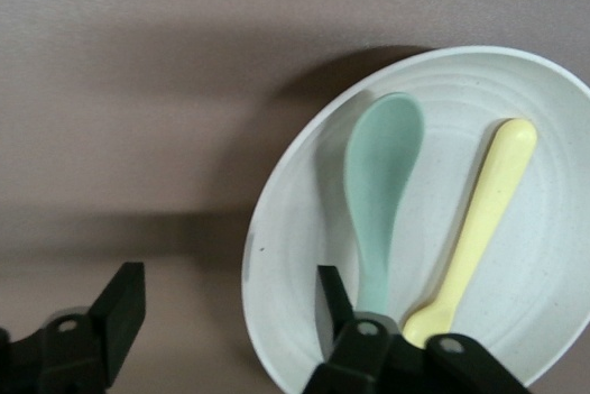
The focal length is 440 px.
Which is more near to the fingers, the spoon or the fork?
Answer: spoon
What left-right shift would put the TCP in line with the plate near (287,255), in mm? Digits only. Use signs: + is left.
Answer: -25
Would a 84 millimeters advance of the TCP along its approach vector fall short of the plate?
Answer: nope
